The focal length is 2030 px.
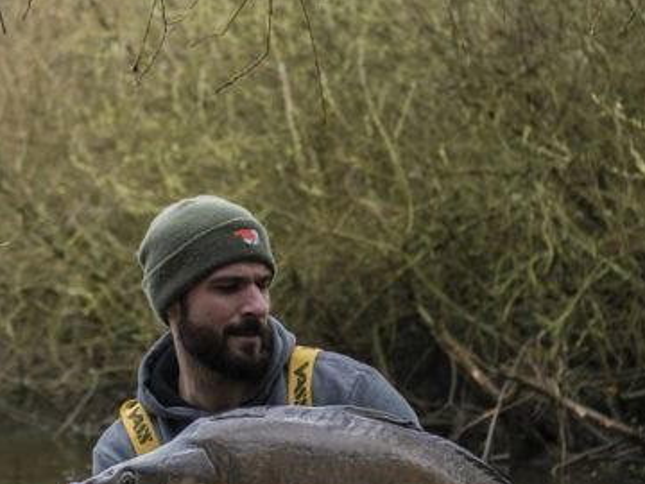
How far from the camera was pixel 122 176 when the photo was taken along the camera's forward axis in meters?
14.2

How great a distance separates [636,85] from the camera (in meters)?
11.5

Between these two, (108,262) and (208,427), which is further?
(108,262)

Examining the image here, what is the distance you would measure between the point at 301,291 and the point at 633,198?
124 inches

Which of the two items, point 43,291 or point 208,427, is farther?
point 43,291

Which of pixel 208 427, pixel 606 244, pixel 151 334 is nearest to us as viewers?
pixel 208 427

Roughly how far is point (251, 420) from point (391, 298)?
9011 mm

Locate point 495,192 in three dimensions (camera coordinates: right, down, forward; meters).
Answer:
(1.06, -0.30, 12.42)

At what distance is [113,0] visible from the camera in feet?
52.2

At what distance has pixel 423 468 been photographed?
440 cm

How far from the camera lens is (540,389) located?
40.4ft

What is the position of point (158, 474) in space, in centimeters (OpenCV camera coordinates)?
(-35, 49, 428)

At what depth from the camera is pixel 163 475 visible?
4.28m

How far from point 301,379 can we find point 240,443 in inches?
47.5

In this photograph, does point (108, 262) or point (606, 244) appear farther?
point (108, 262)

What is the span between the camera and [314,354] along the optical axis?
18.7 feet

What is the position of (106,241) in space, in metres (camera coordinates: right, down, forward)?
(-1.55, -0.01, 14.57)

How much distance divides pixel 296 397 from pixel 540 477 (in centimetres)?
738

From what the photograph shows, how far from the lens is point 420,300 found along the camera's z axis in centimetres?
1328

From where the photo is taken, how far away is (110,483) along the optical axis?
13.8 ft

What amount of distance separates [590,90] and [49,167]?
5.45m

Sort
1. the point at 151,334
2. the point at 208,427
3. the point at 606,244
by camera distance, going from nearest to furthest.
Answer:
the point at 208,427 → the point at 606,244 → the point at 151,334

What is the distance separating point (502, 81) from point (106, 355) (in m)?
4.50
